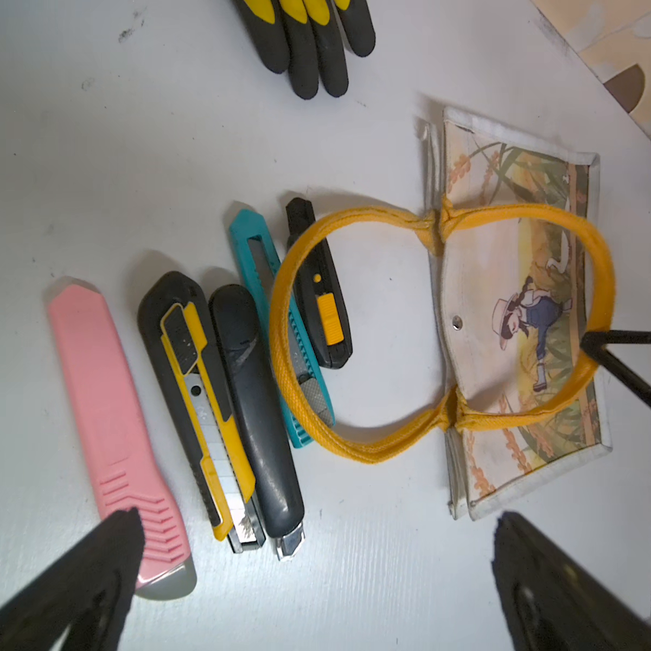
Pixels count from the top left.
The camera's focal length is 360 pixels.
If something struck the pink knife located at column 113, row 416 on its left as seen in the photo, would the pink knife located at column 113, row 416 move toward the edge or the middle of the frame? the middle
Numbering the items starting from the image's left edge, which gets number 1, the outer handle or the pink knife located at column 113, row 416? the pink knife
